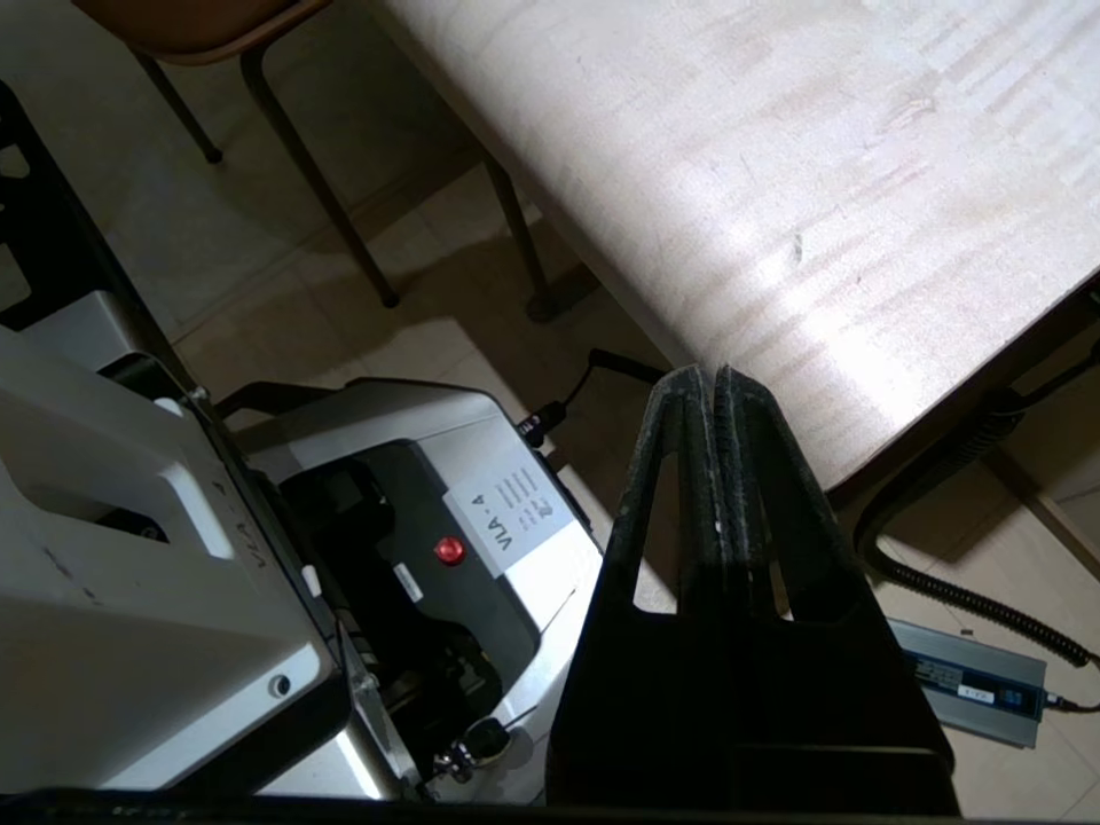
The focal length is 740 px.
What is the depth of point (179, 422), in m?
0.43
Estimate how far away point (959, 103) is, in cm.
26.9
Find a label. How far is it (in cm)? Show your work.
Location: (508, 502)
Edge pixels: (472, 533), (550, 483)
Apparent span = sqrt((550 - 472)**2 + (533 - 483)**2) = 93 px
Physical span ~ 9.3 cm
Distance = focal length * physical span / apparent span = 740 * 9.3 / 93 = 74.0 cm
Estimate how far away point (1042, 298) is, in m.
0.25
